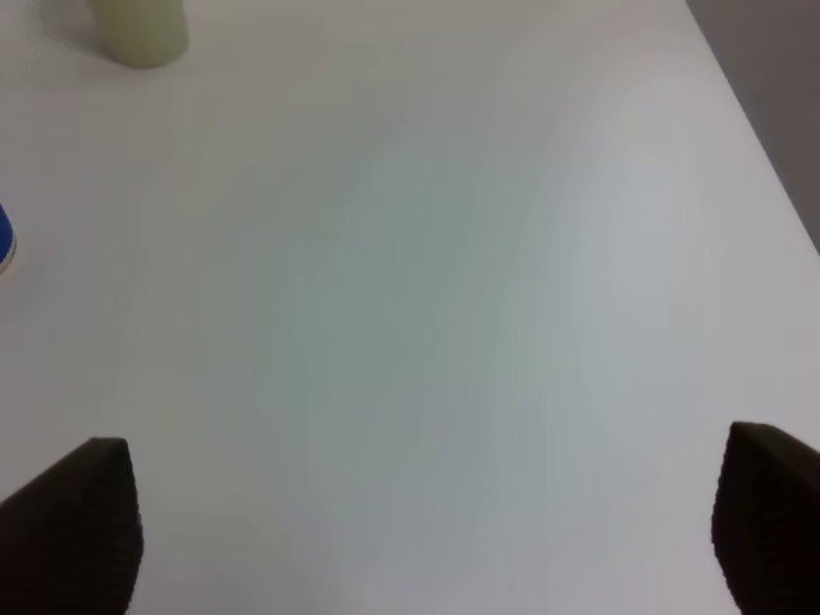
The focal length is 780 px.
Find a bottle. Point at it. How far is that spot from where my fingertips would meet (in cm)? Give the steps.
Where the fingertips would meet: pixel (428, 502), depth ~ 12.0 cm
Bottle: pixel (144, 31), depth ~ 49.3 cm
Forward = object depth - fingertip depth = 49.3 - 12.0 = 37.3 cm
Right of the fingertips ~ -17.1 cm
Down from the fingertips ~ -20.3 cm
Straight-line distance = sqrt(forward**2 + right**2 + down**2) = sqrt(37.3**2 + (-17.1)**2 + (-20.3)**2) = 45.8 cm
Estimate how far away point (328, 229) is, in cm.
43.5
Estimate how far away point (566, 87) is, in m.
0.52
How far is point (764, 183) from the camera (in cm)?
46.9
